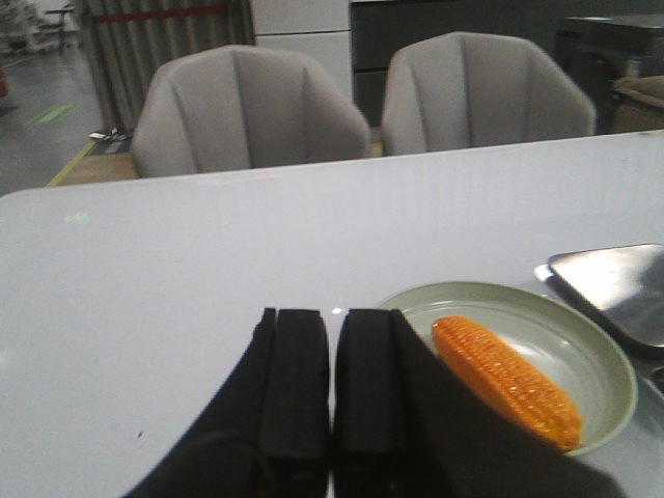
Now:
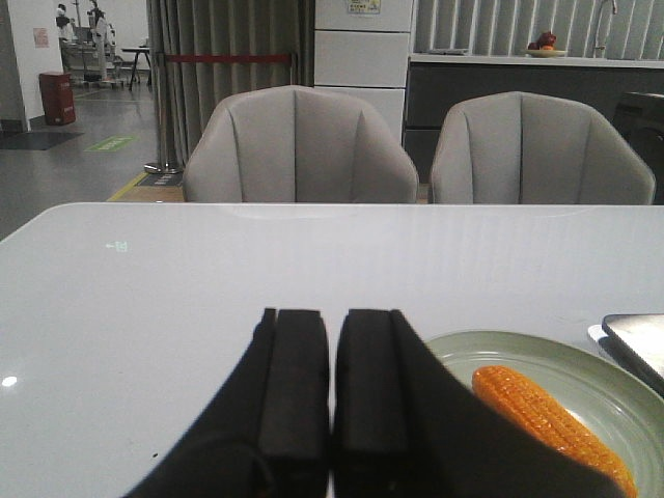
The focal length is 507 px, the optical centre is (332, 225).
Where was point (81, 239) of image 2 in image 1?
[33, 232]
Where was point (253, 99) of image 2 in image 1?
[192, 63]
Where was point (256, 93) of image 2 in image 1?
[195, 57]
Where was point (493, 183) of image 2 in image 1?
[443, 126]
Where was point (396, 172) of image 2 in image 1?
[347, 126]
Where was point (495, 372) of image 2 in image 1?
[451, 323]
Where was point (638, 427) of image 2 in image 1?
[582, 357]
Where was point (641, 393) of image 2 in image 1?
[583, 326]
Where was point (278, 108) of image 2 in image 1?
[219, 71]
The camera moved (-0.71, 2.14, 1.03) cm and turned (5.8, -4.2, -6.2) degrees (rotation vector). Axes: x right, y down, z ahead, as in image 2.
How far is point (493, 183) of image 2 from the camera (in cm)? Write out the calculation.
In image 1: (443, 126)
Lens distortion: small
Corrected for the turn = (443, 126) rotated by (-5.8, 4.2, 6.2) degrees = (488, 192)
Parallax in y = 192 − 183 = 9 px, too small to triangulate
Depth by eye ≈ 118.9 cm
